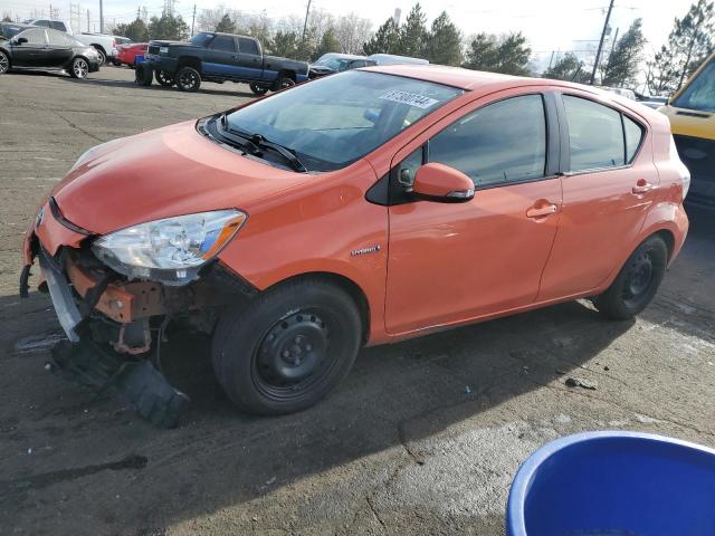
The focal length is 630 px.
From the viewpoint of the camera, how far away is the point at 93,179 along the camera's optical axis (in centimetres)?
307

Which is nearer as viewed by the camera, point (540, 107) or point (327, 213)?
point (327, 213)

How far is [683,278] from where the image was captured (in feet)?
20.4

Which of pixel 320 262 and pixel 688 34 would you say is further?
pixel 688 34

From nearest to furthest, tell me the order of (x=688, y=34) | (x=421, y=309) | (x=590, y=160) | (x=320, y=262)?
(x=320, y=262)
(x=421, y=309)
(x=590, y=160)
(x=688, y=34)

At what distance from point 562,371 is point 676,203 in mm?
1674

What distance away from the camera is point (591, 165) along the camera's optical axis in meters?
4.03

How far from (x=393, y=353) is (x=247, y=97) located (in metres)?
19.0

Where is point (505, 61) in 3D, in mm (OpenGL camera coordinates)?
(11460, 15957, -48562)

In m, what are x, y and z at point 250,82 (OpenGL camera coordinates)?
(-3.62, 6.31, -21.27)

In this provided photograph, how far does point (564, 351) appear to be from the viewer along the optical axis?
4.25 metres

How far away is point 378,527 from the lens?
99.3 inches

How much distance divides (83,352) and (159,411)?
466mm

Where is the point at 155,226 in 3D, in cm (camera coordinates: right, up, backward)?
(-86, 18, -267)

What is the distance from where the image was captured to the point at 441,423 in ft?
10.7

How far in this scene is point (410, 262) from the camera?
3195 mm

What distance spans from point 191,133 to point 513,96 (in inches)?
75.3

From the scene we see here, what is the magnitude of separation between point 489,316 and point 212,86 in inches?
905

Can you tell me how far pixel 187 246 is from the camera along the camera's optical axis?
8.70ft

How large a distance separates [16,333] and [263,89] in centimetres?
2059

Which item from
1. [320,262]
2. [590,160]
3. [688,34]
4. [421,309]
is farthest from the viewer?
[688,34]

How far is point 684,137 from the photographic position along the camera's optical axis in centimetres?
780

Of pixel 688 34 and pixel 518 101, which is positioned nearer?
pixel 518 101
